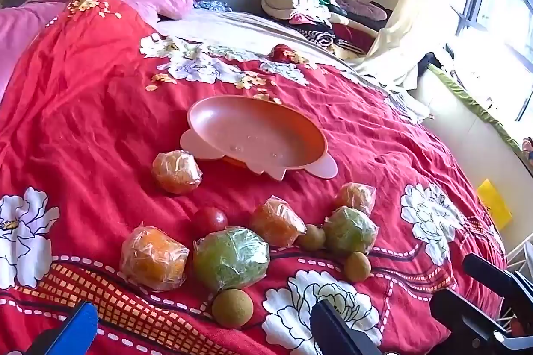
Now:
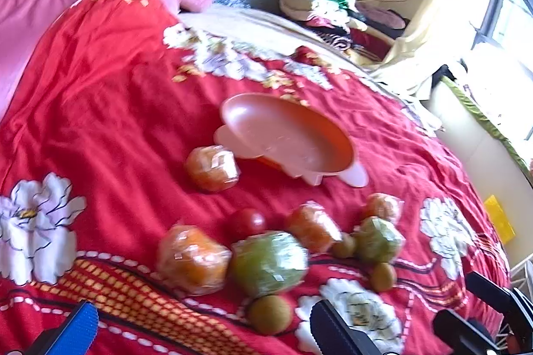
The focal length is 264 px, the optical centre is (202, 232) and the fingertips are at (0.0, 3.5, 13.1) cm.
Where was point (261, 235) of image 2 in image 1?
[221, 231]
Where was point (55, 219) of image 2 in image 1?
[34, 228]
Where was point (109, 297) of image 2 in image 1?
[80, 296]
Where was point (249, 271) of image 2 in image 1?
[209, 266]
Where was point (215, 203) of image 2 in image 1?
[180, 205]
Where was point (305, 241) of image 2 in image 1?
[269, 235]
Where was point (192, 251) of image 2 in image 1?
[149, 249]
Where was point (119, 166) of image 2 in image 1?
[90, 176]
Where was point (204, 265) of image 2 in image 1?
[161, 262]
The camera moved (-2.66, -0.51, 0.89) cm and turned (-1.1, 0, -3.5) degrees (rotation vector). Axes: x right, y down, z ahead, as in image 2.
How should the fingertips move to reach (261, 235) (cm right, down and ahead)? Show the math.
Match in image 1: (221, 231)
Lens distortion: small
Without the rotation = (221, 231) rotated by (1.1, 0, 3.5) degrees = (221, 227)
Disparity in x = 221 - 261 = -40 px
Pixels from centre = 221 - 202 = 19 px
Depth = (focal length · move right - pixels from centre · move ahead) / disparity = (264 · (-2.66) - 19 · 0.89) / (-40) = (-702.24 - 16.91) / (-40) = -719.15 / (-40) = 18.0 cm
Right of the camera = (x - centre x) · depth / focal length = (261 - 202) · 18.0 / 264 = 4.0 cm
Down from the camera = (y - centre y) · depth / focal length = (235 - 232) · 18.0 / 264 = 0.2 cm
From the fingertips = (right, down, depth) - fingertips = (4.0, 0.2, 18.0) - (0.0, 3.5, 13.1) = (4.0, -3.3, 4.9) cm
Between the fingers? no
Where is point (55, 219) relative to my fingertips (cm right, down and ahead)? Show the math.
Match in image 1: (34, 228)
Lens distortion: too large to triangulate
Estimated depth ≈ 17.0 cm
Right of the camera ≈ -10.7 cm
Down from the camera ≈ -1.0 cm
From the fingertips = (right, down, depth) - fingertips = (-10.7, -1.0, 17.0) - (0.0, 3.5, 13.1) = (-10.7, -4.5, 3.9) cm
Between the fingers? no
